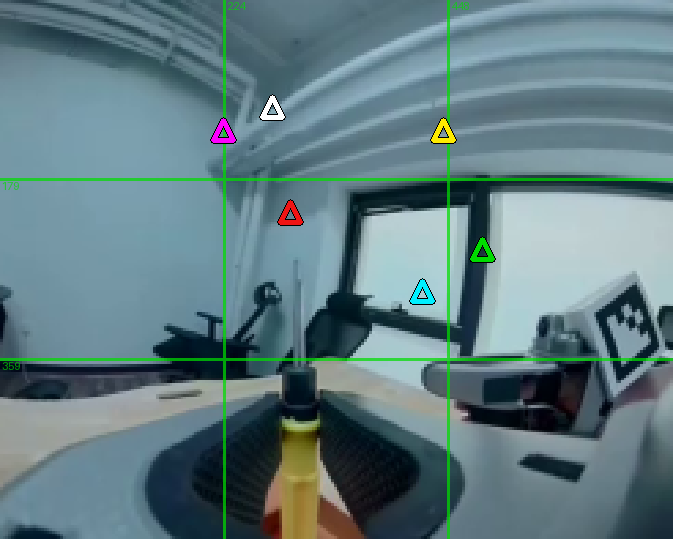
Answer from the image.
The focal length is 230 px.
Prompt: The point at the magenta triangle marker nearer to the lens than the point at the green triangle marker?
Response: nope

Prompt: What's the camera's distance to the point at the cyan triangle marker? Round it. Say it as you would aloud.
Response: one hundred forty-seven centimetres

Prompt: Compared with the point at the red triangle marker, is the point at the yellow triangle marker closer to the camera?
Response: yep

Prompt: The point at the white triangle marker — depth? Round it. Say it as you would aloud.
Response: two hundred eight centimetres

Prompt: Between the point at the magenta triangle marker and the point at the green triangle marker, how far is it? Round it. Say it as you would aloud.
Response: two hundred thirty-five centimetres

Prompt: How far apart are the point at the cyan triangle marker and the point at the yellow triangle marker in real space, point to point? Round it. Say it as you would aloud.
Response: ninety-five centimetres

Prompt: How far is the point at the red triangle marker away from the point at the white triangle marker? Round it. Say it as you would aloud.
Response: one hundred twenty-six centimetres

